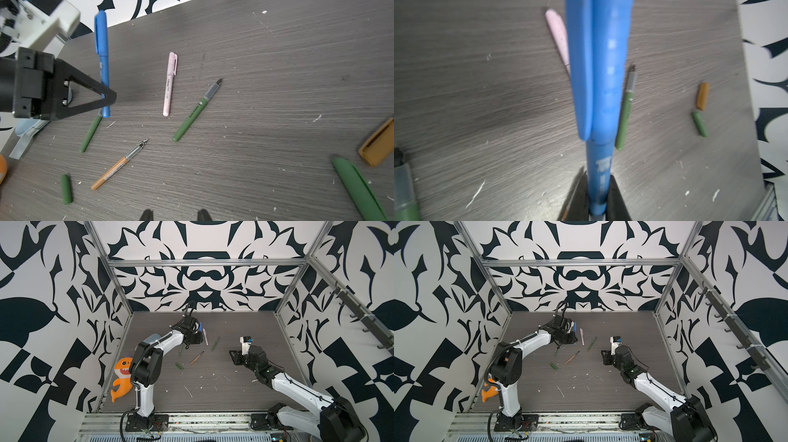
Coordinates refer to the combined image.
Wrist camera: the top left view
Is the gripper pointing at the uncapped green pen located at column 194, row 111 tightly enough, meaning within 2 centimeters?

no

According to the camera on the gripper, do we move up or down to point at the blue plastic pen located at column 102, row 48? Reply in plain English.

Up, toward the blue plastic pen located at column 102, row 48.

Relative to my gripper, is the pale pink capped pen located at column 170, row 83 on the left or the right? Answer in a sentence.

It's left for the pale pink capped pen located at column 170, row 83.

How far forward until the jaws are level with the pale pink capped pen located at column 170, row 83? Round it. Tell me briefly.

Approx. 26 centimeters.

